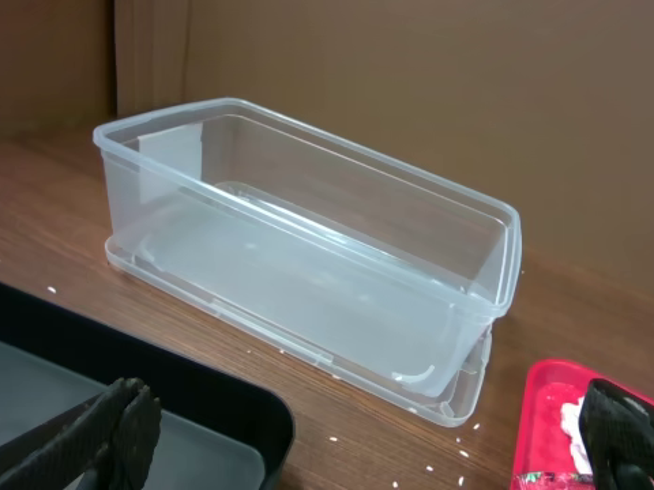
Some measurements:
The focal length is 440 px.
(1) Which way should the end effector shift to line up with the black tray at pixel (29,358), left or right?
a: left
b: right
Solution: a
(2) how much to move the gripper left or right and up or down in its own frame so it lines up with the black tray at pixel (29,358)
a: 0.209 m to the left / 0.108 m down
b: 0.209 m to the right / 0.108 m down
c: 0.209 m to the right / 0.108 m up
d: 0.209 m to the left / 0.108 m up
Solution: a
